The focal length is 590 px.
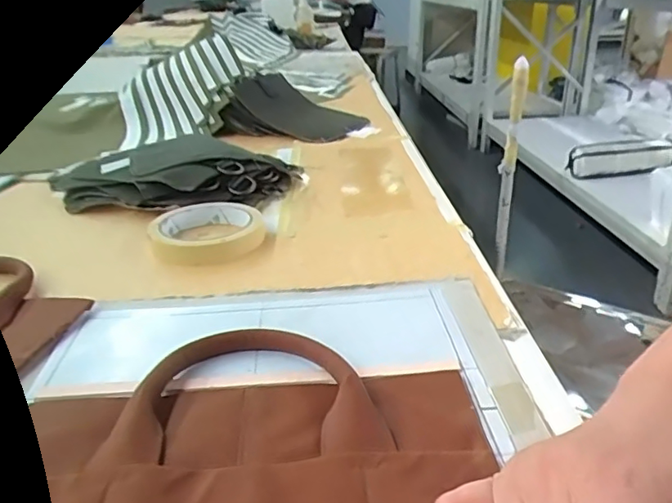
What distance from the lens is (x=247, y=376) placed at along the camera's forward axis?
33.5 cm

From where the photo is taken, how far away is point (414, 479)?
254mm

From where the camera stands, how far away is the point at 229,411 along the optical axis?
30.3 centimetres

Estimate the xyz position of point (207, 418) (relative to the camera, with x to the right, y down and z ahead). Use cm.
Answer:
(-6.5, 8.4, 29.7)

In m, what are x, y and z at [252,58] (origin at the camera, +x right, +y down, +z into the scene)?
(-0.219, -0.505, 1.539)

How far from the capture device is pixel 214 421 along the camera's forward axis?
29.4 centimetres

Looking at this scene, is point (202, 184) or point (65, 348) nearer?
point (65, 348)

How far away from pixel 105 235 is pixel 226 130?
0.34 metres

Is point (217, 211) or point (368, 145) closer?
point (217, 211)

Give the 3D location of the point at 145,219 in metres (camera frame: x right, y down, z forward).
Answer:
(-0.180, -0.030, 0.554)

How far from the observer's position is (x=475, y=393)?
31.6 cm

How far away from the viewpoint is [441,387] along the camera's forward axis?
12.62 inches

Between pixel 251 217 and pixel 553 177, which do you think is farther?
pixel 553 177

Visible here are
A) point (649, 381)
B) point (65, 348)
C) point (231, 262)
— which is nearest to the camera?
point (649, 381)

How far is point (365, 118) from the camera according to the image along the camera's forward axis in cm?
91.3

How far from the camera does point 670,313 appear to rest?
1.84 meters

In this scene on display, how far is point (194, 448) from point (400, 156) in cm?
53.7

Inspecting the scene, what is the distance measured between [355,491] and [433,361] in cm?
11.4

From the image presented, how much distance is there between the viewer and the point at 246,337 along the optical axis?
35.8cm

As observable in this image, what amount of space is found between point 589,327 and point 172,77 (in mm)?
697

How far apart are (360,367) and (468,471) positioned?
96mm

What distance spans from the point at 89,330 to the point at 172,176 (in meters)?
0.22

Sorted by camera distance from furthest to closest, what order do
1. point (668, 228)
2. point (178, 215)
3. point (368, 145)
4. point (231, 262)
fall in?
point (668, 228) > point (368, 145) > point (178, 215) > point (231, 262)
